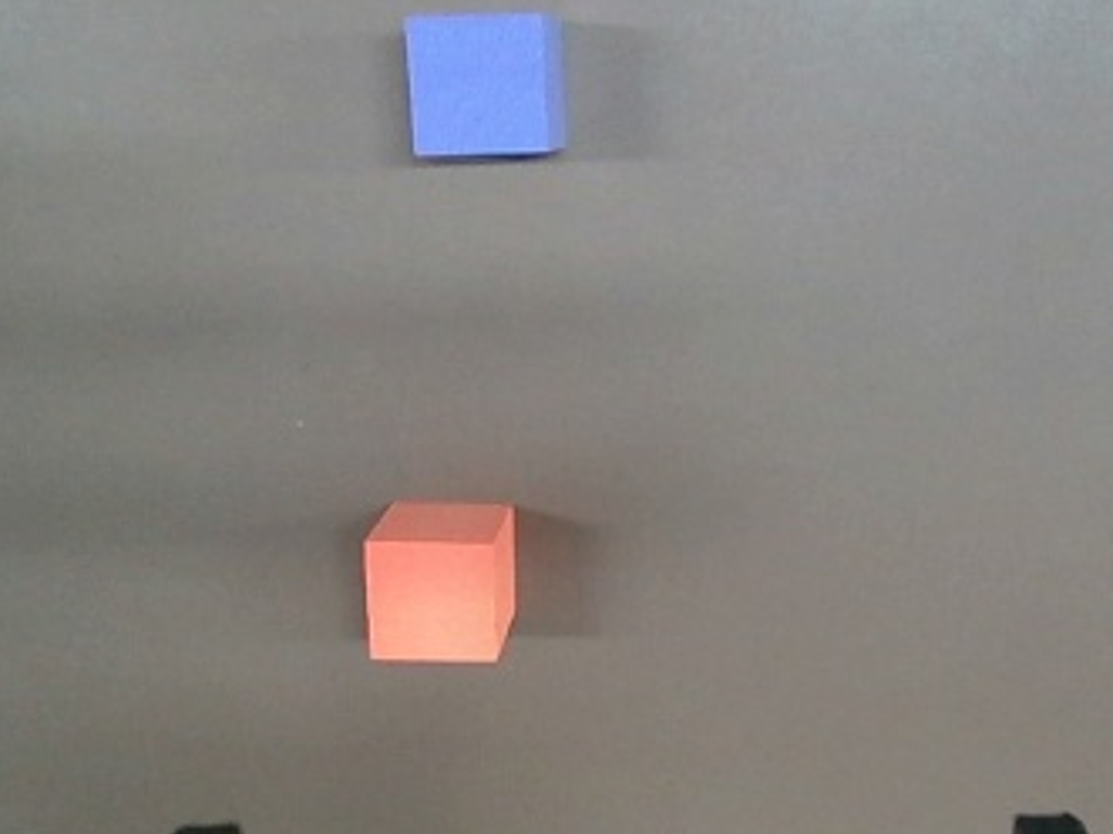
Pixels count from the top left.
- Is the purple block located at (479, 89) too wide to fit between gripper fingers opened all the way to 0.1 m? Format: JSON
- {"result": false}
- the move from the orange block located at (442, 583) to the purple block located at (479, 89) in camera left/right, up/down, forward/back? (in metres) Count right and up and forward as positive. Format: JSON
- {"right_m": 0.026, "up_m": 0.223, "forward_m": -0.049}
